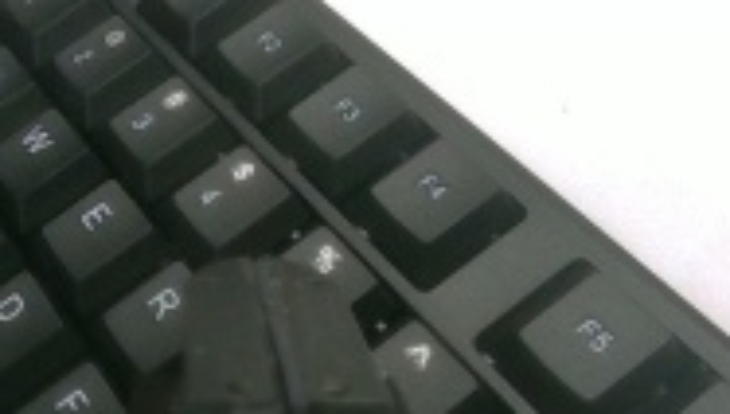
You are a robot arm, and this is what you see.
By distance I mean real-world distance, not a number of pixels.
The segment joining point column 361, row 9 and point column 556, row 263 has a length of 7.4 cm.
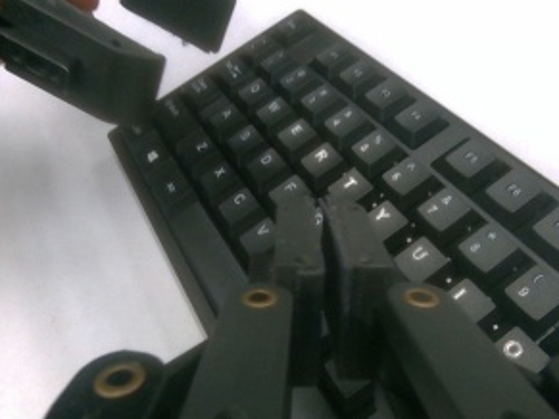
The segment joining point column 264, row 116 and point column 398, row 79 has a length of 6.2 cm.
